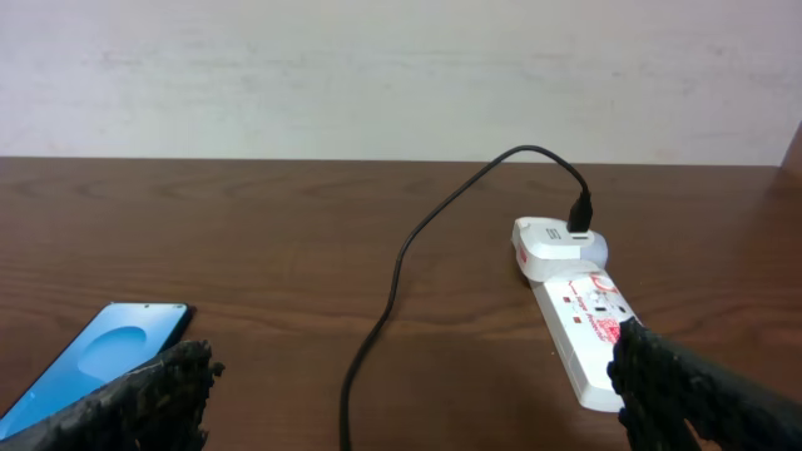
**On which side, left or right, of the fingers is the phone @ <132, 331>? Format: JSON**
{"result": "left"}

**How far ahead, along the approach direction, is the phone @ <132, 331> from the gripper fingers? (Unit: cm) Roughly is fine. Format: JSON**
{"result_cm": 18}

